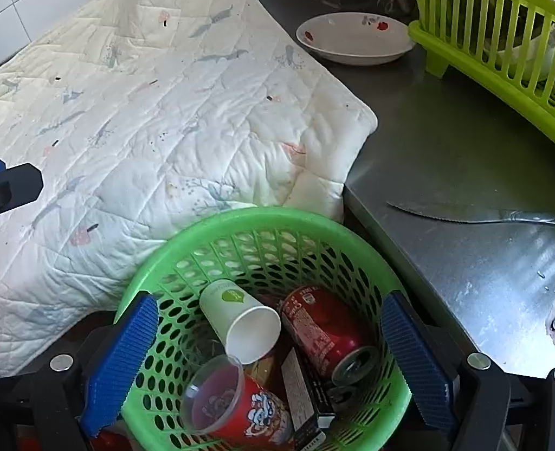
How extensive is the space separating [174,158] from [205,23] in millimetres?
336

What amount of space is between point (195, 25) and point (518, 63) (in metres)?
0.521

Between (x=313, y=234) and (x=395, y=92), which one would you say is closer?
(x=313, y=234)

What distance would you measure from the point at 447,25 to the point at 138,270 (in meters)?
0.462

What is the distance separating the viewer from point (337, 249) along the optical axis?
0.321 metres

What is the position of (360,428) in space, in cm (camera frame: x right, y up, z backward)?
(7.1, -17.3, -24.0)

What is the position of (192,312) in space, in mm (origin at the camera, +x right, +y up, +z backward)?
(-101, -105, -382)

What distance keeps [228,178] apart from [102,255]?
0.153m

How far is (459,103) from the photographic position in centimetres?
35.8

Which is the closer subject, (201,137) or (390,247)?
(390,247)

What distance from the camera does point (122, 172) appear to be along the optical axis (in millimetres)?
343

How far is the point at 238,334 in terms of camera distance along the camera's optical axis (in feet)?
1.066

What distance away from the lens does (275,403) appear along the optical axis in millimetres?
305

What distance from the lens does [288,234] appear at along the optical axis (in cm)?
35.3

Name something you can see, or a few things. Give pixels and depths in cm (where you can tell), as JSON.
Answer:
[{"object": "knife", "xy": [485, 213], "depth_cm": 26.5}, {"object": "steel counter", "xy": [458, 142], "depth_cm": 31.9}, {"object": "clear cup", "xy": [214, 391]}, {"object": "green basket", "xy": [181, 245], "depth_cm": 33.0}, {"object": "red can", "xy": [325, 337], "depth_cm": 30.4}, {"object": "paper cup", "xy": [238, 318], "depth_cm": 31.6}]

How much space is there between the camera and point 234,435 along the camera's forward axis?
267 mm

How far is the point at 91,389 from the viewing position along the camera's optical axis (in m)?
0.066

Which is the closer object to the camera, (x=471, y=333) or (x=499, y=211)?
(x=471, y=333)
